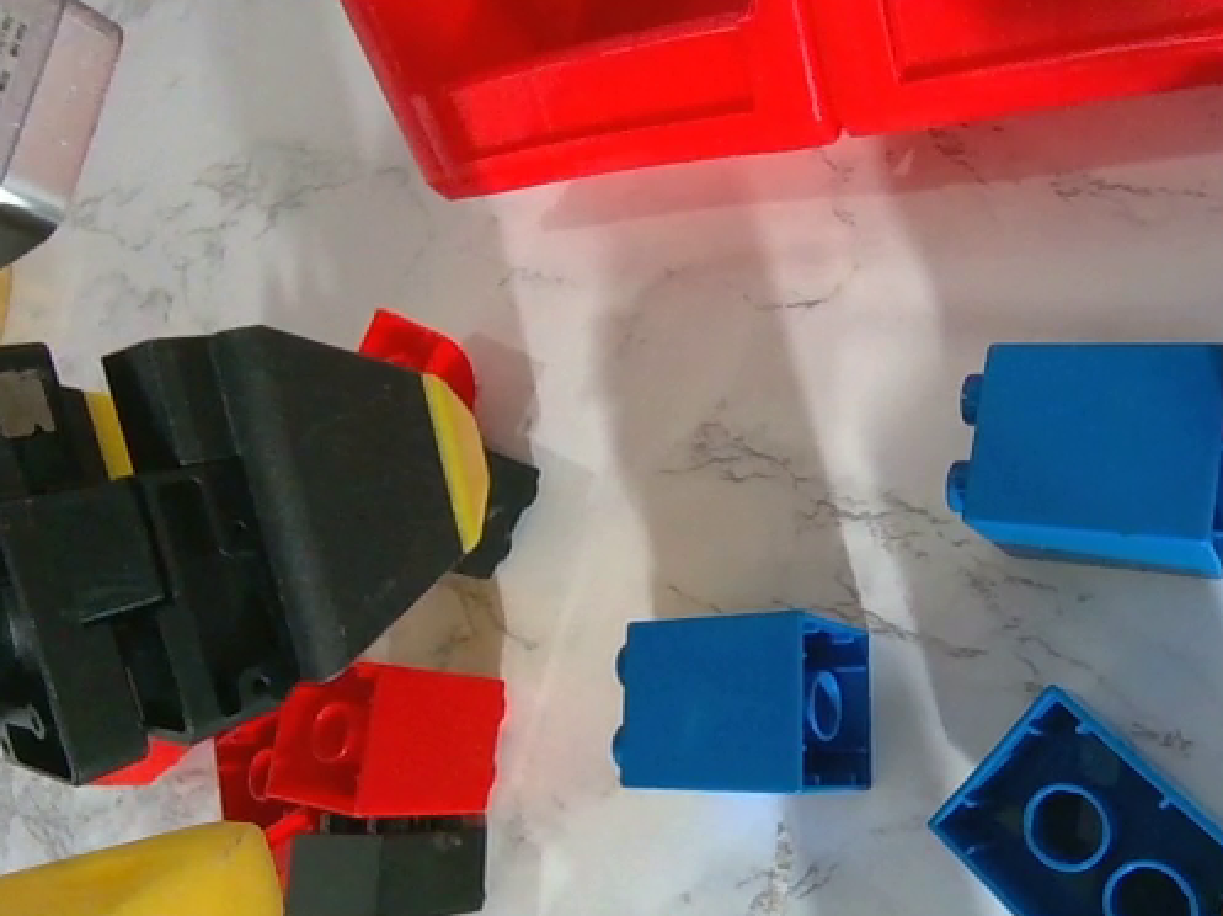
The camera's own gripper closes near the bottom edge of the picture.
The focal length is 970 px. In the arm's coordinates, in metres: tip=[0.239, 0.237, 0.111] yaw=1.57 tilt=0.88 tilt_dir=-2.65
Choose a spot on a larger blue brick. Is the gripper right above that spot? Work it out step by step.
Larger blue brick: pixel (1088, 845)
Where the gripper would land: (992, 857)
Offset right in the picture: about 0.014 m
Offset up in the picture: about 0.001 m
Picture right, in the arm's axes = (cos(yaw), sin(yaw)) = (cos(1.57), sin(1.57)) = (0.001, 1.000)
Picture up, in the arm's axes = (-sin(yaw), cos(yaw)) = (-1.000, 0.001)
Move = offset right * picture right + offset up * picture up = 0.014 * (0.001, 1.000) + 0.001 * (-1.000, 0.001) = (-0.001, 0.014) m
New position = tip + move = (0.239, 0.237) + (-0.001, 0.014) = (0.238, 0.251) m
Distance to move = sqrt((-0.001)^2 + 0.014^2) = 0.014 m
Lined up (within 0.02 m)? 0.014 < 0.02, so yes
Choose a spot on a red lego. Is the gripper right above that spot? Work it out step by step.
Red lego: pixel (385, 739)
Where the gripper would land: (992, 857)
Offset right in the picture: about -0.124 m
Offset up in the picture: about 0.022 m
Picture right, in the arm's axes = (cos(yaw), sin(yaw)) = (cos(1.57), sin(1.57)) = (0.001, 1.000)
Picture up, in the arm's axes = (-sin(yaw), cos(yaw)) = (-1.000, 0.001)
Move = offset right * picture right + offset up * picture up = -0.124 * (0.001, 1.000) + 0.022 * (-1.000, 0.001) = (-0.022, -0.124) m
New position = tip + move = (0.239, 0.237) + (-0.022, -0.124) = (0.217, 0.113) m
Distance to move = sqrt((-0.022)^2 + (-0.124)^2) = 0.126 m
Lined up (within 0.02 m)? 0.126 >= 0.02, so no
